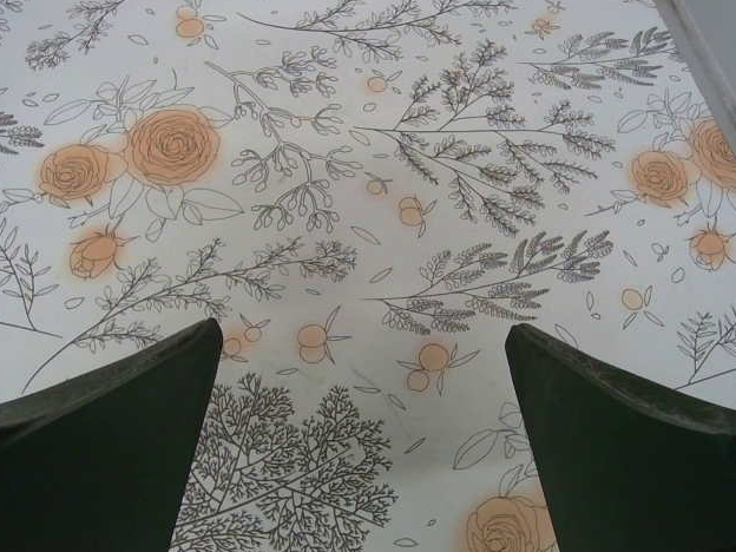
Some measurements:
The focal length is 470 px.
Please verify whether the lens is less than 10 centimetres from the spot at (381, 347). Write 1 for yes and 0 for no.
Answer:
0
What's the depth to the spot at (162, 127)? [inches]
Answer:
8.0 inches.
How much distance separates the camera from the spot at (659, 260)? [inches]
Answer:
7.9 inches.
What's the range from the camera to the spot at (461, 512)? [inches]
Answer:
6.5 inches.
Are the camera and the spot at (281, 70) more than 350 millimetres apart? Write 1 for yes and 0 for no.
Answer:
0
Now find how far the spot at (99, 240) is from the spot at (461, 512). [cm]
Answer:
17.3 centimetres.
